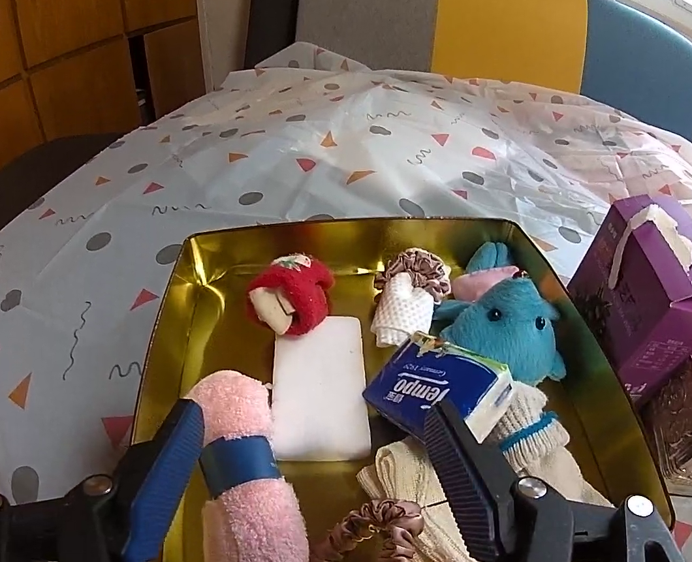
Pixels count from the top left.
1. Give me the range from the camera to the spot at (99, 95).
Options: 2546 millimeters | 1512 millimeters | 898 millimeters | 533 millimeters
898 millimeters
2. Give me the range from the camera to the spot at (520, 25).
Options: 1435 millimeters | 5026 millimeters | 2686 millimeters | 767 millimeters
767 millimeters
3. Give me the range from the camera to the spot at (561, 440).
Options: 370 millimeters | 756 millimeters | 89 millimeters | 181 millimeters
181 millimeters
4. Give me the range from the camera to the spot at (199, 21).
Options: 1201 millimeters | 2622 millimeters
1201 millimeters
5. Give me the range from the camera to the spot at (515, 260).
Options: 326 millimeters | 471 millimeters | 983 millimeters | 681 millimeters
326 millimeters
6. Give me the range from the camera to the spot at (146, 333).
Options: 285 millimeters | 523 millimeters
285 millimeters
